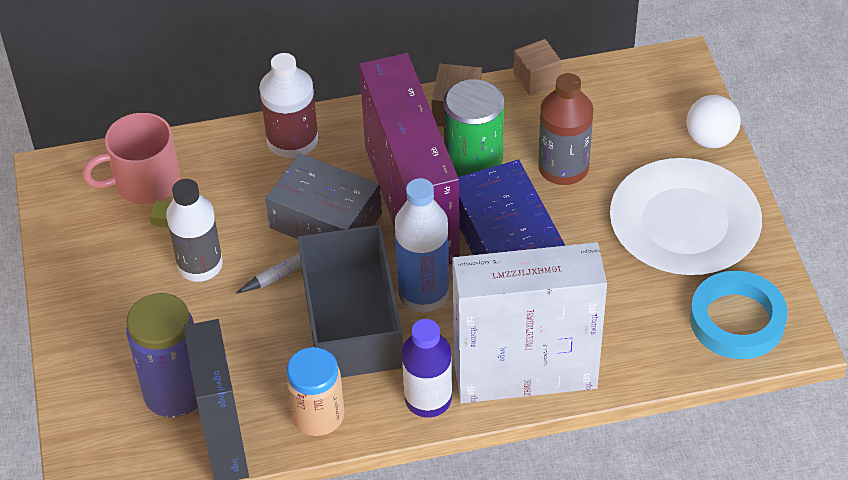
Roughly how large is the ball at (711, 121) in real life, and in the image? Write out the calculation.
Actual size ≈ 6.5 cm
Opposite edges: (687, 121), (740, 121)
Size in the image = 740 − 687 = 53 px
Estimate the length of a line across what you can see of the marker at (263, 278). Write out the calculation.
Actual size ≈ 8.5 cm
Opposite edges: (236, 293), (299, 260)
Size in the image = √((299 − 236)² + (293 − 260)²) = 71 px
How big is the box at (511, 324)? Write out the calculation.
Actual size ≈ 16.1 cm
Opposite edges: (454, 330), (603, 315)
Size in the image = √((603 − 454)² + (330 − 315)²) = 150 px
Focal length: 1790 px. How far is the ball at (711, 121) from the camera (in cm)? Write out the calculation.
Depth = focal length × actual size ÷ size in the image = 1790 × 6.5 ÷ 53 = 219.5 cm
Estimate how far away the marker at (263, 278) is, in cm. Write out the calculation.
Depth = focal length × actual size ÷ size in the image = 1790 × 8.5 ÷ 71 = 214.3 cm
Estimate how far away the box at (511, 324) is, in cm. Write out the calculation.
Depth = focal length × actual size ÷ size in the image = 1790 × 16.1 ÷ 150 = 192.1 cm
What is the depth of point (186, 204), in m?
2.05
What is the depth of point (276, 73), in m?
2.17
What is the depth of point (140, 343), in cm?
191.7
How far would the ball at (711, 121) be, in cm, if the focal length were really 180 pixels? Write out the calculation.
Depth = focal length × actual size ÷ size in the image = 180 × 6.5 ÷ 53 = 22.1 cm
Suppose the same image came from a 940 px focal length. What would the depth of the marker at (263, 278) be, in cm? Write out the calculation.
Depth = focal length × actual size ÷ size in the image = 940 × 8.5 ÷ 71 = 112.5 cm
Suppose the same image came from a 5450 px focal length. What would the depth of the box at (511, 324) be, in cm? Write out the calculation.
Depth = focal length × actual size ÷ size in the image = 5450 × 16.1 ÷ 150 = 585.0 cm
